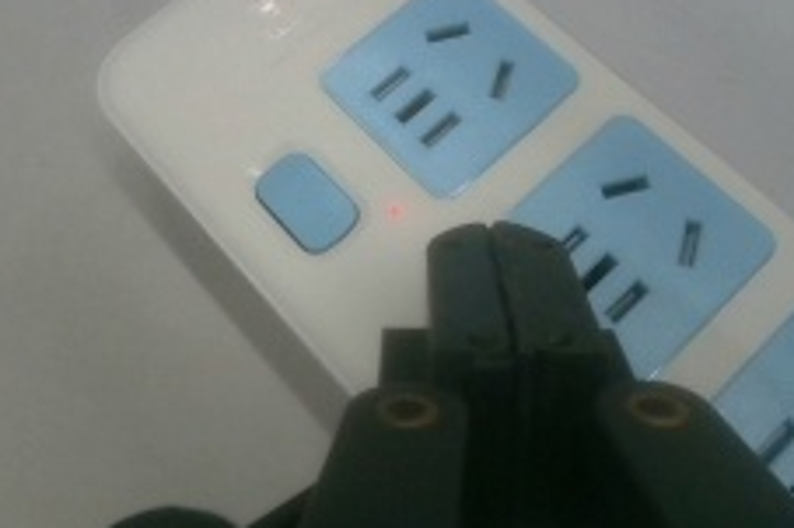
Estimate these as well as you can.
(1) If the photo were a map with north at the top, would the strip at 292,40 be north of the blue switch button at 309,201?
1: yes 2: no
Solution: 1
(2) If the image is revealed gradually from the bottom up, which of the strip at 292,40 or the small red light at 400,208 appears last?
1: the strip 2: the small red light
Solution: 1
